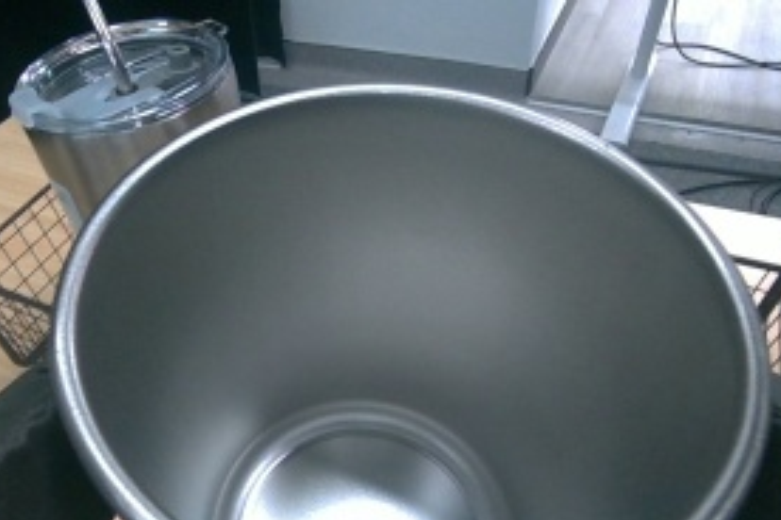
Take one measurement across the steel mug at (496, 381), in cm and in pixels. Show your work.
Actual size ≈ 7.7 cm
Edge pixels: (58, 381), (768, 381)
Size in pixels = 768 − 58 = 710 px
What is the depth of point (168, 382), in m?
0.094
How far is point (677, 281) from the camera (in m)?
0.082
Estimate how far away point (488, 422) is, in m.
0.118
